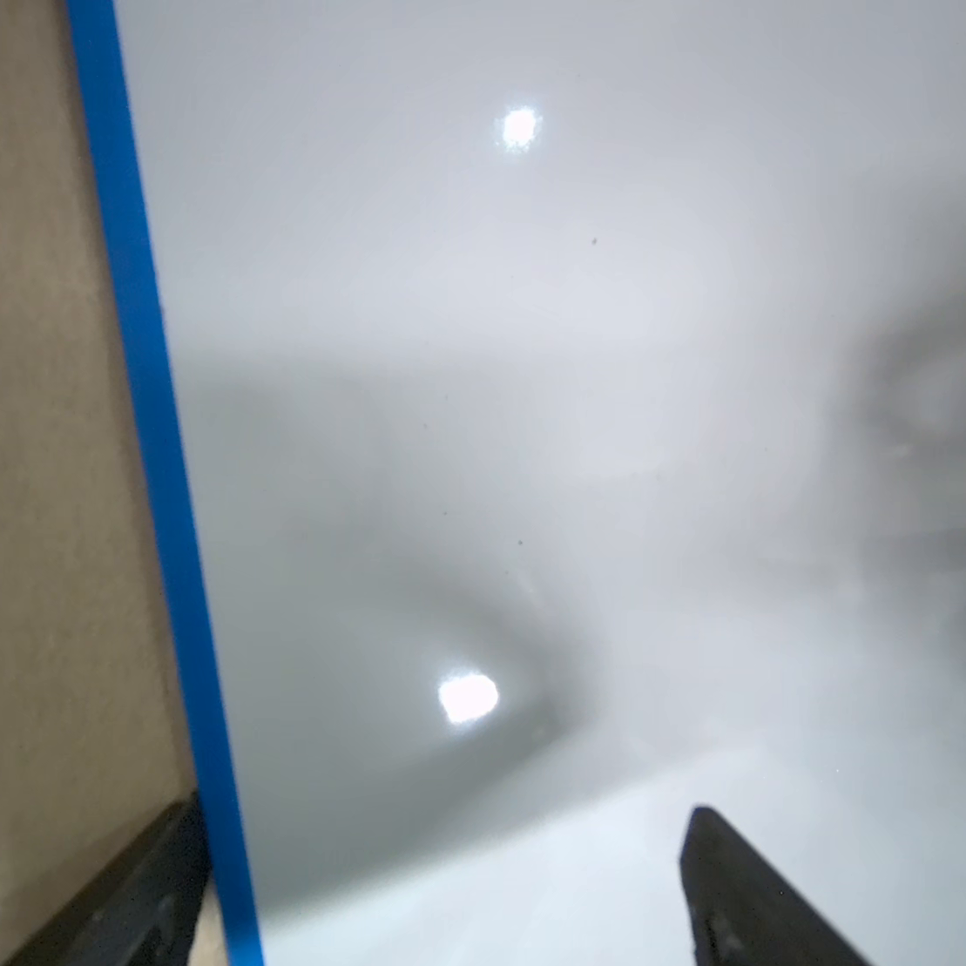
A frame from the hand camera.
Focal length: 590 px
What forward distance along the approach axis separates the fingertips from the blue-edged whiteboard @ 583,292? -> 4.3 centimetres
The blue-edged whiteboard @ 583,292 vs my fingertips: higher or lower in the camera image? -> higher
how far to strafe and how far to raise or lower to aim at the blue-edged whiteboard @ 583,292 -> 2.3 centimetres to the right; 7.4 centimetres up
